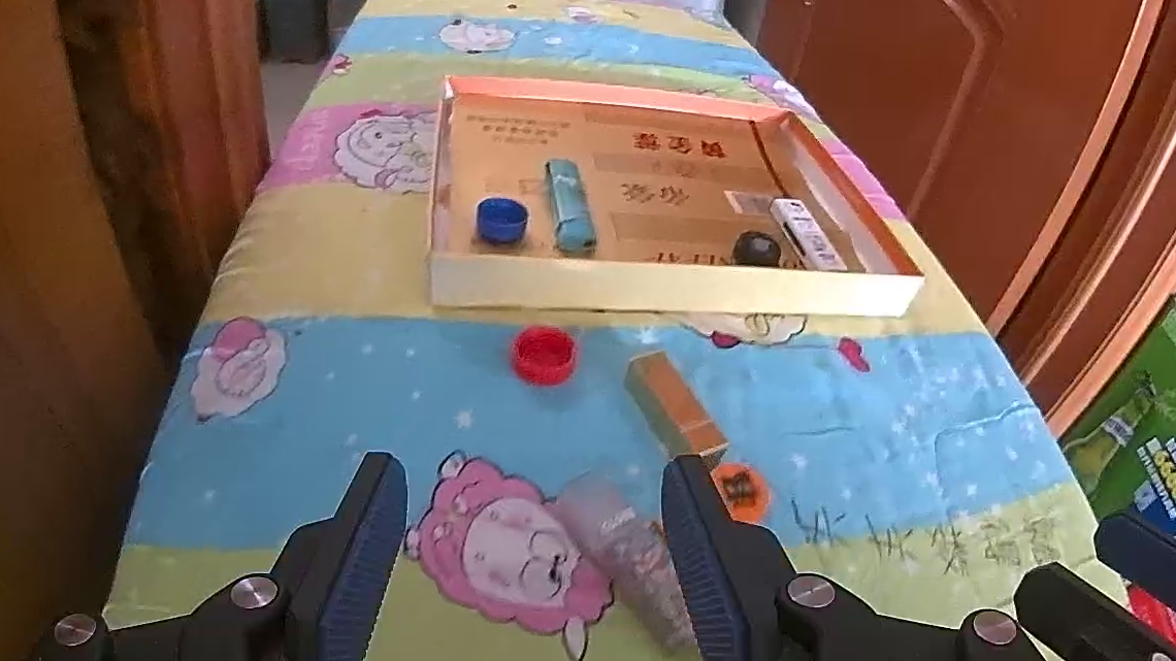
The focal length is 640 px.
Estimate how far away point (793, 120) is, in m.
0.501
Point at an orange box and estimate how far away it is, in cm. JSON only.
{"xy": [675, 407], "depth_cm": 27.3}
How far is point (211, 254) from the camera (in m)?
0.362
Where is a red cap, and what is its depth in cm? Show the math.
Location: (546, 353)
Opposite edges: (510, 356), (578, 356)
Size in pixels = 578 - 510 = 68 px
True size ≈ 3.3 cm
Distance from the camera = focal length * true size / size in pixels = 640 * 3.3 / 68 = 31.1 cm
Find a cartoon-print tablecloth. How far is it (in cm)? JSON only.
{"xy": [860, 423], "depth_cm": 29.6}
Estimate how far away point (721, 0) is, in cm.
151.5
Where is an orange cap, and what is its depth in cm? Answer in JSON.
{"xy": [742, 490], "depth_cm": 24.8}
